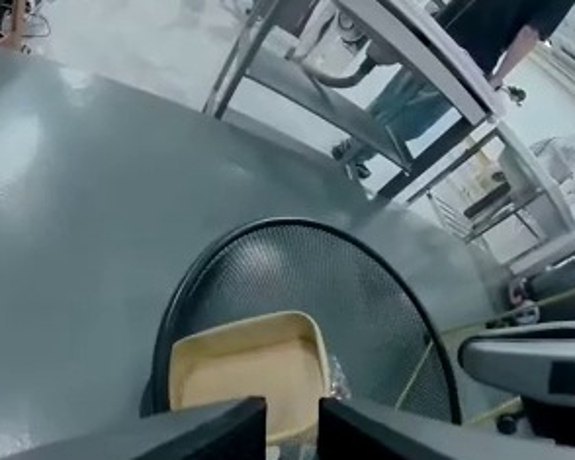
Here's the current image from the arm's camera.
Relative to the camera, the spot at (190, 98) sits at a depth of 1292 millimetres.
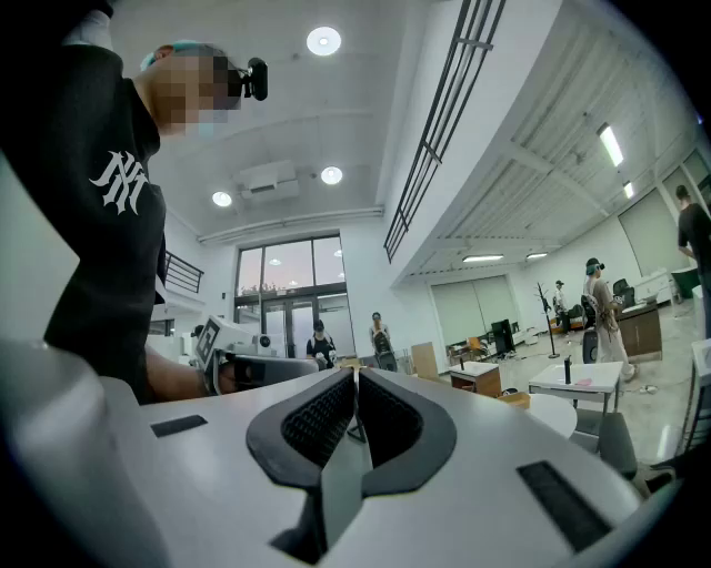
Relative to the camera, the spot at (352, 322) sits at a depth of 4296 millimetres.
